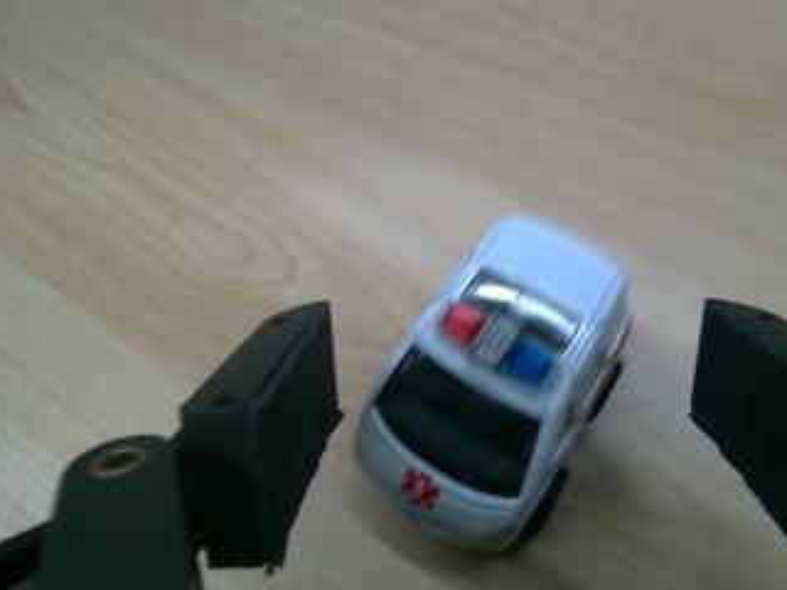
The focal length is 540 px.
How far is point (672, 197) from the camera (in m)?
0.155
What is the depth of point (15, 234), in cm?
14.9
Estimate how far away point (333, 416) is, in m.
0.093
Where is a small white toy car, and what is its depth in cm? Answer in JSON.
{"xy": [493, 387], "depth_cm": 8.9}
